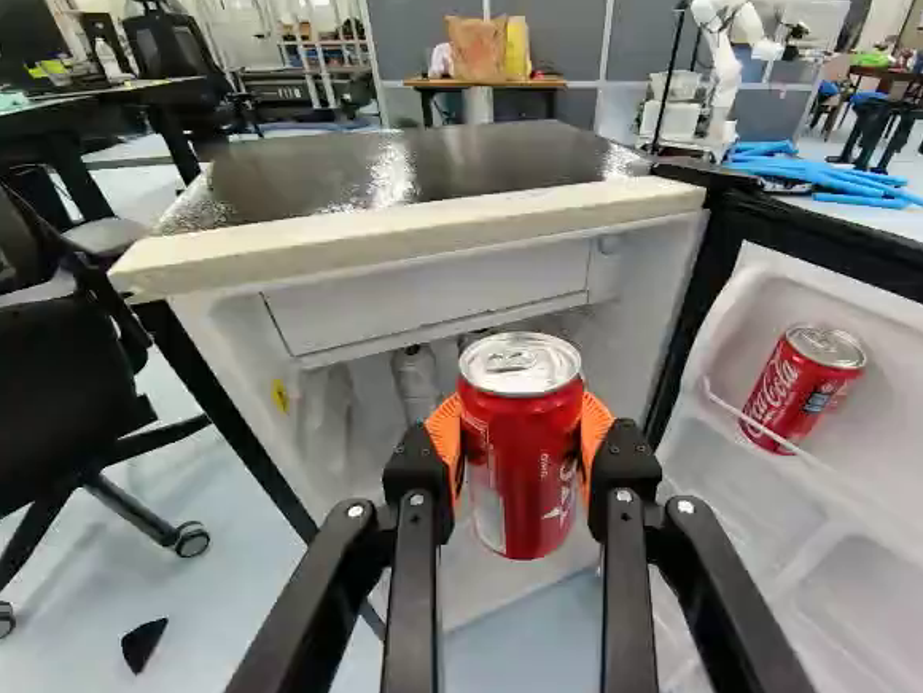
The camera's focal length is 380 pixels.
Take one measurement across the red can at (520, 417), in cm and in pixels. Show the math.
True size ~ 10.7 cm
Edges: (520, 332), (520, 558)
Apparent size = 558 - 332 = 226 px
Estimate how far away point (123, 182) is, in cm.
314.8
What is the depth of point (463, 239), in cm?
27.8
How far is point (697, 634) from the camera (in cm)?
10.3
